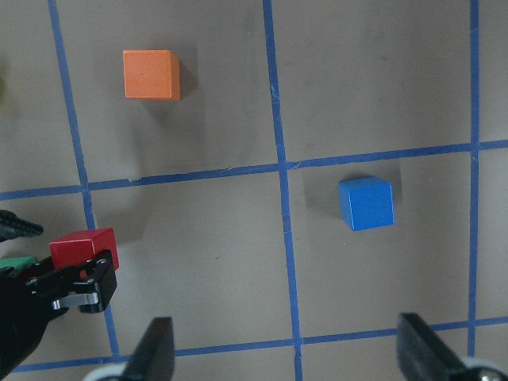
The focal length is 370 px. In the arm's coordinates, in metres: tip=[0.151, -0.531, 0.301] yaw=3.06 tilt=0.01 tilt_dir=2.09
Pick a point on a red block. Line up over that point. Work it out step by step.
Red block: pixel (80, 246)
Going straight down, the gripper lands at: (264, 207)
Gap right in the picture ≈ -0.183 m
Gap up in the picture ≈ -0.018 m
Picture right, in the arm's axes = (cos(yaw), sin(yaw)) = (cos(3.06), sin(3.06)) = (-0.997, 0.082)
Picture up, in the arm's axes = (-sin(yaw), cos(yaw)) = (-0.082, -0.997)
Move = gap right × picture right + gap up × picture up = -0.183 × (-0.997, 0.082) + (-0.018) × (-0.082, -0.997) = (0.184, 0.003) m
New position = tip + move = (0.151, -0.531) + (0.184, 0.003) = (0.335, -0.528) m
Length of the move = √(0.184² + 0.003²) = 0.184 m
Lined up already (within 0.02 m)? 0.184 ≥ 0.02, so no
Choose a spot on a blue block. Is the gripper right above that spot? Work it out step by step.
Blue block: pixel (366, 198)
Going straight down, the gripper lands at: (264, 207)
Gap right in the picture ≈ 0.112 m
Gap up in the picture ≈ 0.016 m
Picture right, in the arm's axes = (cos(yaw), sin(yaw)) = (cos(3.06), sin(3.06)) = (-0.997, 0.082)
Picture up, in the arm's axes = (-sin(yaw), cos(yaw)) = (-0.082, -0.997)
Move = gap right × picture right + gap up × picture up = 0.112 × (-0.997, 0.082) + 0.016 × (-0.082, -0.997) = (-0.113, -0.007) m
New position = tip + move = (0.151, -0.531) + (-0.113, -0.007) = (0.038, -0.538) m
Length of the move = √((-0.113)² + (-0.007)²) = 0.113 m
Lined up (within 0.02 m)? 0.113 ≥ 0.02, so no
